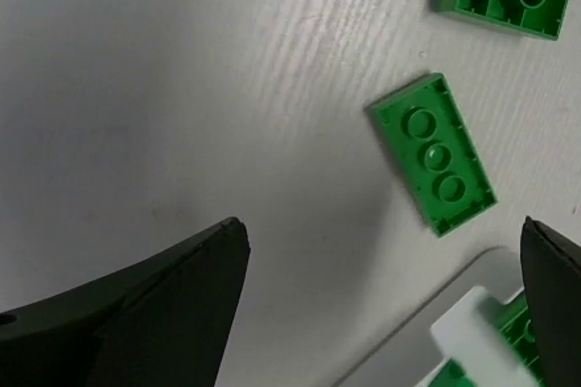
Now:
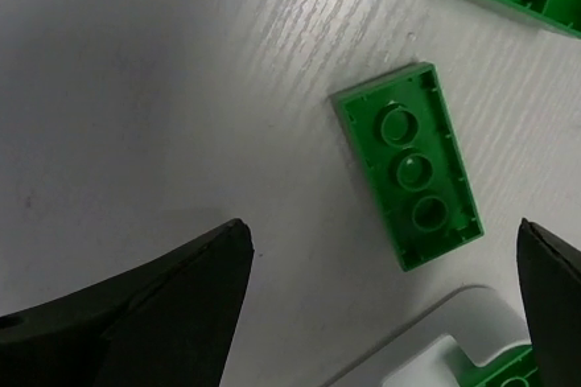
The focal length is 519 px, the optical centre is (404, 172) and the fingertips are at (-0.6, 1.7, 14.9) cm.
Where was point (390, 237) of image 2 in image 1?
[423, 211]
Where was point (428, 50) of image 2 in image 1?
[437, 63]
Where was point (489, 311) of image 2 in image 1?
[510, 265]
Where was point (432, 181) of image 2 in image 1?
[452, 164]
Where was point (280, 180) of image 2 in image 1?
[334, 175]
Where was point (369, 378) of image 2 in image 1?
[420, 327]
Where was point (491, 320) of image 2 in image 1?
[513, 268]
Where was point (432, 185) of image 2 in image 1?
[452, 167]
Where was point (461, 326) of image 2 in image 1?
[490, 278]
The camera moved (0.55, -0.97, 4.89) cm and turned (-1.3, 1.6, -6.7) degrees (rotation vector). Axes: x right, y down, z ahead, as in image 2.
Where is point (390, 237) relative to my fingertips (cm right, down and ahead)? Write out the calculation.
Same point in image 1: (423, 211)
Lens distortion: small
With the camera's turn undone = (423, 211) rotated by (1.3, -1.6, 6.7) degrees = (405, 200)
Parallax in y = 200 - 237 = -37 px
Pixels from centre = 200 - 172 = 28 px
Depth = (focal length * move down - pixels from centre * move ahead) / parallax = (519 * (-0.97) - 28 * 4.89) / (-37) = (-503.43 - 136.92) / (-37) = -640.35 / (-37) = 17.3 cm
Right of the camera = (x - centre x) * depth / focal length = (390 - 404) * 17.3 / 519 = -0.5 cm
Down from the camera = (y - centre y) * depth / focal length = (237 - 172) * 17.3 / 519 = 2.2 cm
From the fingertips = (right, down, depth) - fingertips = (-0.5, 2.2, 17.3) - (-0.6, 1.7, 14.9) = (0.1, 0.5, 2.4) cm
Between the fingers? no
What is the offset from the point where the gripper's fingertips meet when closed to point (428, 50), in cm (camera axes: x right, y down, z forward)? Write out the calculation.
Same point in image 1: (437, 63)
Lens distortion: small
With the camera's turn undone = (437, 63) rotated by (1.3, -1.6, 6.7) degrees = (436, 55)
Parallax in x = 436 - 428 = 8 px, too small to triangulate
Estimated depth ~ 17.0 cm
Right of the camera = (x - centre x) * depth / focal length = (428 - 404) * 17.0 / 519 = 0.8 cm
Down from the camera = (y - centre y) * depth / focal length = (50 - 172) * 17.0 / 519 = -4.0 cm
From the fingertips = (right, down, depth) - fingertips = (0.8, -4.0, 17.0) - (-0.6, 1.7, 14.9) = (1.4, -5.7, 2.1) cm
Between the fingers? no
